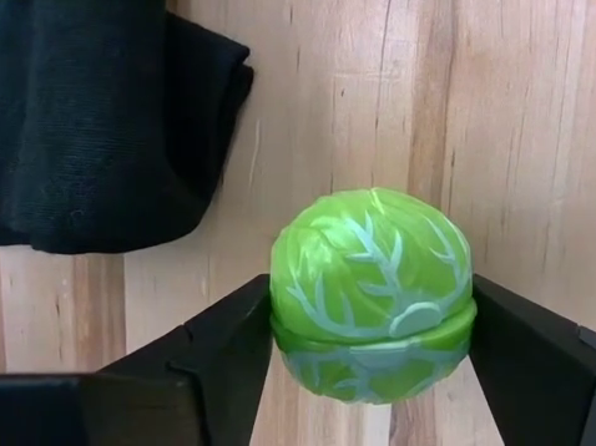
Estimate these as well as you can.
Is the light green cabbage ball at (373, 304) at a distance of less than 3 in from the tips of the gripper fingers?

Yes.

